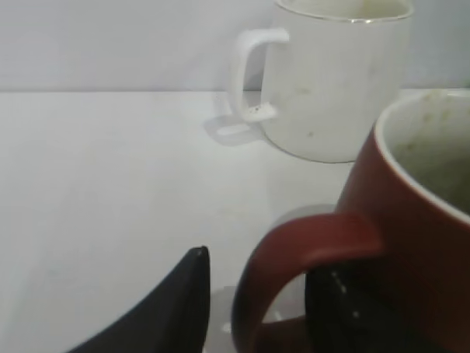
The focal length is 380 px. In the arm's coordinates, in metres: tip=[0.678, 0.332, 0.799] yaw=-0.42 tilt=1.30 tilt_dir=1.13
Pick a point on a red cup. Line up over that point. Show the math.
Red cup: at (434, 256)
Spot straight below the gripper: (257, 286)
Gap right in the picture ~ 0.035 m
Gap up in the picture ~ -0.019 m, after correcting for the viewing angle (in raw pixels, the point is above the landing spot)
Picture right, in the arm's axes = (cos(yaw), sin(yaw)) = (cos(-0.42), sin(-0.42)) = (0.913, -0.408)
Picture up, in the arm's axes = (-sin(yaw), cos(yaw)) = (0.408, 0.913)
Move = gap right * picture right + gap up * picture up = 0.035 * (0.913, -0.408) + (-0.019) * (0.408, 0.913) = (0.024, -0.032) m
Target = tip + move = (0.678, 0.332) + (0.024, -0.032) = (0.702, 0.300) m
Length of the move = sqrt(0.024**2 + (-0.032)**2) = 0.040 m
Lined up already (within 0.02 m)? 0.040 >= 0.02, so no
